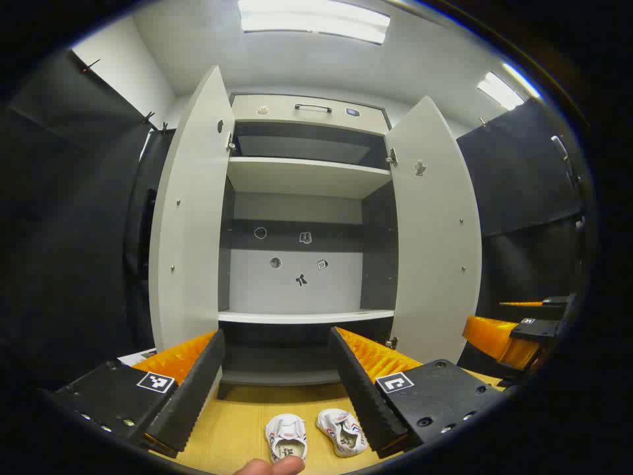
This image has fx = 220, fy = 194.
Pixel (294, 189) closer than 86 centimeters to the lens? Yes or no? Yes
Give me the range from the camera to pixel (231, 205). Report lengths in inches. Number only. 24.5
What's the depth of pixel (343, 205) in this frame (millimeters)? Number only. 745
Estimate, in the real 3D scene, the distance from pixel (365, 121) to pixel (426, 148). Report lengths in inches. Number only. 10.5
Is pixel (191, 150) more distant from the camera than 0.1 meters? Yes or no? Yes
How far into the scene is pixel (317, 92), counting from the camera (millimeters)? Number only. 1644
